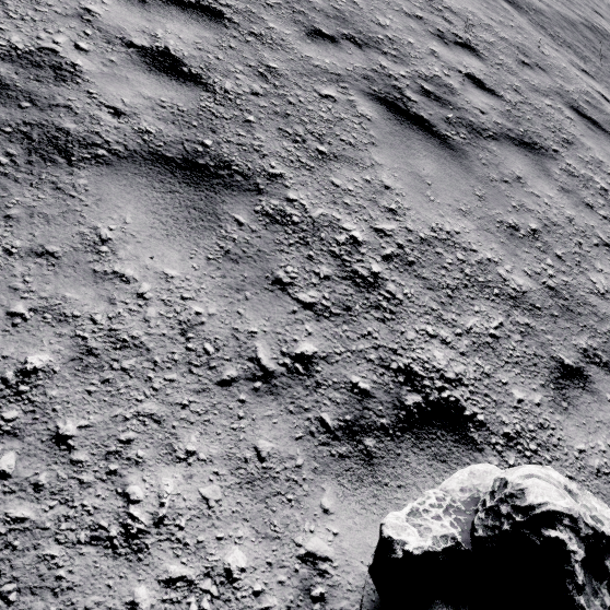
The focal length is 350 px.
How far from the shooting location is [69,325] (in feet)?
5.41

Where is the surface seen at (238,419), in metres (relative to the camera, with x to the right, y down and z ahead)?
(-0.33, 0.57, 1.72)

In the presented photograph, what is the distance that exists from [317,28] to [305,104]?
1.49m

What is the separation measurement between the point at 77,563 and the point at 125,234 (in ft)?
5.12

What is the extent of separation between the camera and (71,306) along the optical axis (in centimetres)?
169

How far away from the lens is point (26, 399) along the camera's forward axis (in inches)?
57.1

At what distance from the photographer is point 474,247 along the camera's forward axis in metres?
3.06

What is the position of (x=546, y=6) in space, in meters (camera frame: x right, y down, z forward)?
(5.90, -7.35, 8.99)

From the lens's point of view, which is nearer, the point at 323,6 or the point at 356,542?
the point at 356,542

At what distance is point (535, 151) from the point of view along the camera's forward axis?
441cm

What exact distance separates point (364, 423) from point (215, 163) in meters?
2.00

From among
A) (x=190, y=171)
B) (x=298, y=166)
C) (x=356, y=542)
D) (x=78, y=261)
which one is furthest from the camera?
(x=298, y=166)

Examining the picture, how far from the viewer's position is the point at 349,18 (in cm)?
439

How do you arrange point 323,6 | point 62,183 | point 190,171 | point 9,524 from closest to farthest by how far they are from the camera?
point 9,524
point 62,183
point 190,171
point 323,6

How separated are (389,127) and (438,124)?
0.75 meters

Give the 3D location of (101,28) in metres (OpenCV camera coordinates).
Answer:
(-1.62, -2.18, 2.73)

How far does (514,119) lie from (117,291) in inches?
205

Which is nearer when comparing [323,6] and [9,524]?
[9,524]

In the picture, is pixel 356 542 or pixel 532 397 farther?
pixel 532 397

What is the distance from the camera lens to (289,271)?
226cm

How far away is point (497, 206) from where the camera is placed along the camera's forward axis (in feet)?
11.5

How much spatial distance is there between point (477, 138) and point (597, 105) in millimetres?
4205

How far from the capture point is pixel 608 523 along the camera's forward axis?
4.13ft
